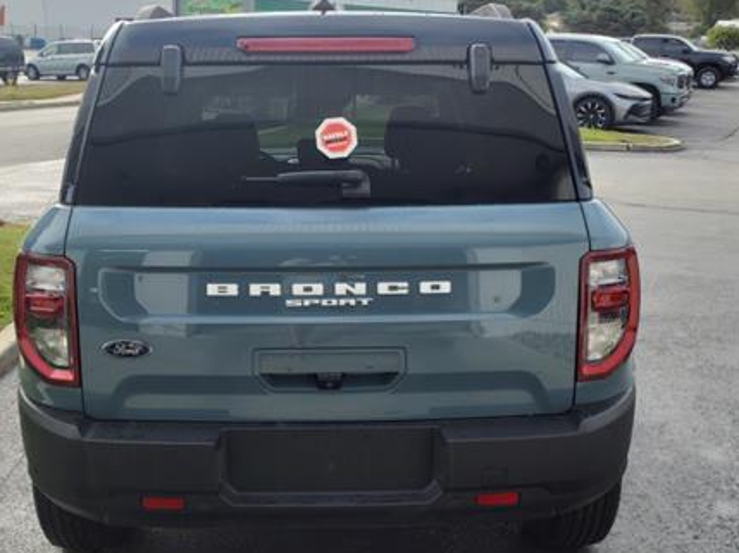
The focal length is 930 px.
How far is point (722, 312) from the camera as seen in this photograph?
6.89m

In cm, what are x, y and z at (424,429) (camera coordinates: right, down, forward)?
(15, 43, 264)

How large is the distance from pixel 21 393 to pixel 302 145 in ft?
3.78

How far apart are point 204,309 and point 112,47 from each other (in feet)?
2.99

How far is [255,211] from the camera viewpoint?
8.57 feet

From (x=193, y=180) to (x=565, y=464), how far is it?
135cm

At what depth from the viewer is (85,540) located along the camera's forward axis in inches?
129

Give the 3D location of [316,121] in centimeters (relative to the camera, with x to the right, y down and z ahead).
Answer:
(-16, -47, 281)

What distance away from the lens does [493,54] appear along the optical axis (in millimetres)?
2840

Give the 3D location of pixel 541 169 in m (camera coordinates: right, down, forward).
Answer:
(0.51, -0.31, 2.76)

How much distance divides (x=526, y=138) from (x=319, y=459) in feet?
3.68

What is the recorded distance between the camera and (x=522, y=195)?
2.71 metres

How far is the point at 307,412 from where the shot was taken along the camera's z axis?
2.63 metres

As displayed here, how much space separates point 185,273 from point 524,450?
107 cm

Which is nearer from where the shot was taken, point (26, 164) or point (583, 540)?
point (583, 540)

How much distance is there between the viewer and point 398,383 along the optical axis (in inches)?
104

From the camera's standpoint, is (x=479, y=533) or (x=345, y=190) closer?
(x=345, y=190)

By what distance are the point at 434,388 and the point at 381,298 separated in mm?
299

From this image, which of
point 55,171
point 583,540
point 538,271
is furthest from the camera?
point 55,171

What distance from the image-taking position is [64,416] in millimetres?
2679

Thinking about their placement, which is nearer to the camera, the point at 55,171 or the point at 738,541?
the point at 738,541

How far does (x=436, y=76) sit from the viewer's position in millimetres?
2831

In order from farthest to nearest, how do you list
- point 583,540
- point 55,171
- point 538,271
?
1. point 55,171
2. point 583,540
3. point 538,271
